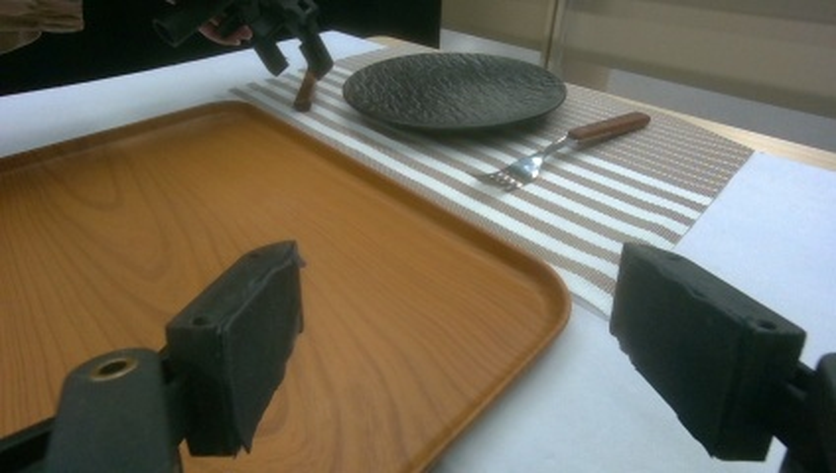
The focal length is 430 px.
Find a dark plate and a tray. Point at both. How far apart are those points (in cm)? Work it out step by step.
Dark plate: pixel (436, 91), depth ≈ 42.5 cm
Tray: pixel (137, 203), depth ≈ 28.2 cm
Offset in the image plane ≈ 23.9 cm
Depth offset = 42.5 − 28.2 = 14.3 cm
Straight-line distance = √(offset in the image plane² + depth offset²) = √(23.9² + 14.3²) = 27.9 cm
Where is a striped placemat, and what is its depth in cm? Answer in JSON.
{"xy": [627, 192], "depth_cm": 29.7}
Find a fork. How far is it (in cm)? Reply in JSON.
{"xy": [517, 174], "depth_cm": 31.5}
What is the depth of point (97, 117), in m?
0.403
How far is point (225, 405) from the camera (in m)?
0.064
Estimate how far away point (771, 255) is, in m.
0.246
